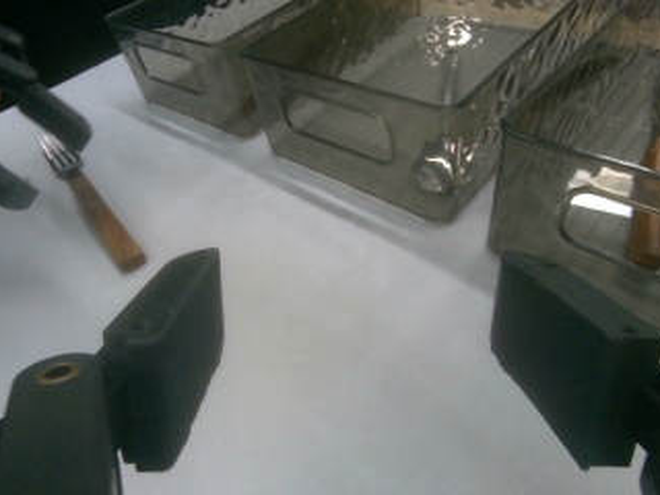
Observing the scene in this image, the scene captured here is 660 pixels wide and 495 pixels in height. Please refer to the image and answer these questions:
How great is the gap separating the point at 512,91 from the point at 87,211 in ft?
0.916

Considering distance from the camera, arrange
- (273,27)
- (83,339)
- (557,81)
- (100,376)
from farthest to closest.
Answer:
(273,27) > (83,339) > (557,81) > (100,376)

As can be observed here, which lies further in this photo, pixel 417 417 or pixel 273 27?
pixel 273 27

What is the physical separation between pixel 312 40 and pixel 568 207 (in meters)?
0.217

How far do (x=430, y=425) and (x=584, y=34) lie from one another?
27.6cm

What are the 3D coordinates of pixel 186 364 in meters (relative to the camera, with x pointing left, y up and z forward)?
(0.024, -0.019, 0.074)

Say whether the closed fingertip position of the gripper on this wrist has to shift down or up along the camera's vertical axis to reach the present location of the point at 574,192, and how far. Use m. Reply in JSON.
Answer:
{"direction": "up", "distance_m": 0.029}

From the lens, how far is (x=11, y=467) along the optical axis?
0.047 m

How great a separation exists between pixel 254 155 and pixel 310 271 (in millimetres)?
126

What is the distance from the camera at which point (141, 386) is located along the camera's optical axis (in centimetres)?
6.5

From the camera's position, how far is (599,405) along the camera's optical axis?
69 millimetres

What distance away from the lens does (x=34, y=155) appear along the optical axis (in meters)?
0.378

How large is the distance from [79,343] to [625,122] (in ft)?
1.185

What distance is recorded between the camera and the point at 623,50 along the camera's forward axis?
11.15 inches

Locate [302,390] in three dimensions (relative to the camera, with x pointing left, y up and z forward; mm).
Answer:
(13, -65, 204)

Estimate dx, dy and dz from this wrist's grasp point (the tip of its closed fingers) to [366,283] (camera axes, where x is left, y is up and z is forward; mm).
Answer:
(-14, -13, 128)

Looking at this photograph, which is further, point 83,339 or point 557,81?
point 83,339

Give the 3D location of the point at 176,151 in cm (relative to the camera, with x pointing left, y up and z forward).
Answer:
(12.3, 7.7, 35.5)

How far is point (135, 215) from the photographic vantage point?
30.7 centimetres

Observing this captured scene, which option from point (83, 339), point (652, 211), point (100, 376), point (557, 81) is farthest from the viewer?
point (83, 339)

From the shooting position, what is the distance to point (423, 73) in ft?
1.243

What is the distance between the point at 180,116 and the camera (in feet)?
1.285

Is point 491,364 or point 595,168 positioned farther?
point 491,364

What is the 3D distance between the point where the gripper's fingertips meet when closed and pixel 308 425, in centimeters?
10.8

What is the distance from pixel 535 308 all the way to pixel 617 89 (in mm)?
302

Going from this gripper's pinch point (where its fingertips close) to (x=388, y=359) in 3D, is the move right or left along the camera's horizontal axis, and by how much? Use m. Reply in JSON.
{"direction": "right", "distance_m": 0.022}

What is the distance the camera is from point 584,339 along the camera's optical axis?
0.072 m
